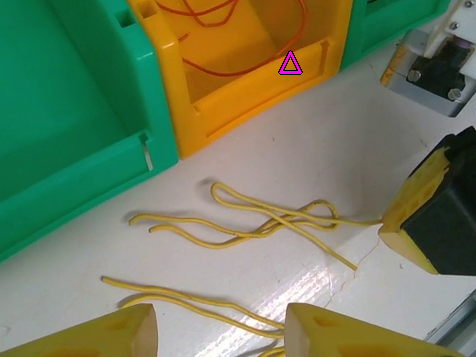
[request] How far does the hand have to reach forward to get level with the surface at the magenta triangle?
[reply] 14.1 cm.
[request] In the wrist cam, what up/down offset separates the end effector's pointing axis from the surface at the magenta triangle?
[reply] Up 4.4 cm.
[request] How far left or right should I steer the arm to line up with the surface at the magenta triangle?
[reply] Right 3.8 cm.
